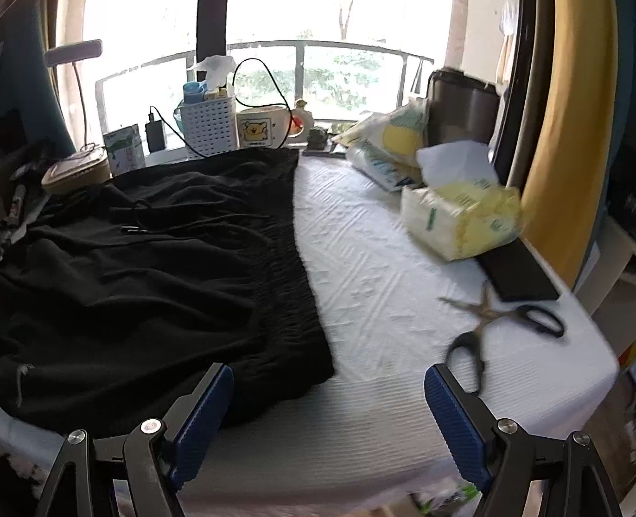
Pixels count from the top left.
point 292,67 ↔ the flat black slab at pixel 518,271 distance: 204.5 centimeters
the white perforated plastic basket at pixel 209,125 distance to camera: 44.0 centimeters
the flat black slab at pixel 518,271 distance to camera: 21.1 centimeters
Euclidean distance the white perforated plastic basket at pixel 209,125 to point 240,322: 41.2 centimeters
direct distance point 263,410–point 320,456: 3.9 centimeters
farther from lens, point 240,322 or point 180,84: Point 180,84
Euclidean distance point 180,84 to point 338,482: 226.8 centimeters
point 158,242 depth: 23.6 centimeters
